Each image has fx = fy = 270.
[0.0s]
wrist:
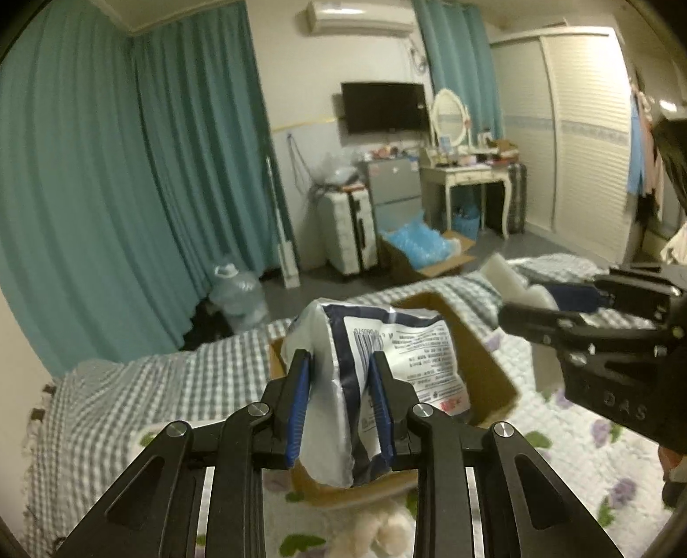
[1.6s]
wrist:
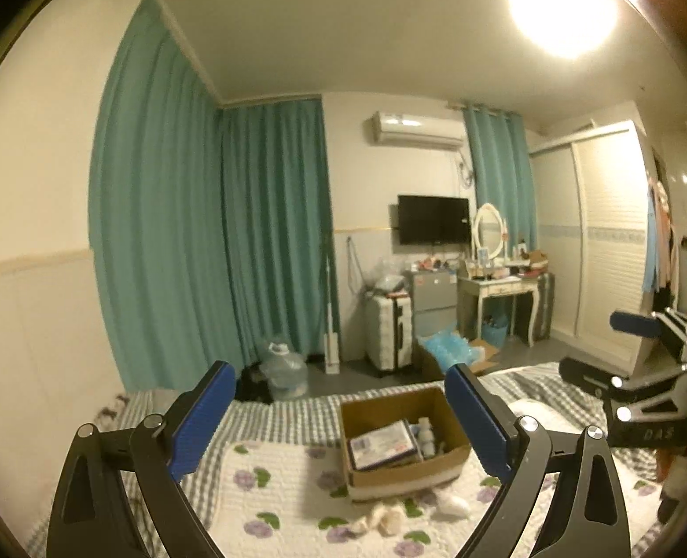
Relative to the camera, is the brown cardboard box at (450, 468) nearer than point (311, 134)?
yes
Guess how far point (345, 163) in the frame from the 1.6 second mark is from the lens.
about 7.0 feet
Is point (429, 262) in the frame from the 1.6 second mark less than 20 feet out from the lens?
yes
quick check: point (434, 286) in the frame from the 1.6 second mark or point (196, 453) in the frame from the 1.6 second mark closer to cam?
point (196, 453) in the frame from the 1.6 second mark
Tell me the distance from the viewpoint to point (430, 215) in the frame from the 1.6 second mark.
about 7.2 feet
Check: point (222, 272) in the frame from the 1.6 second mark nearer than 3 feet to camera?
no
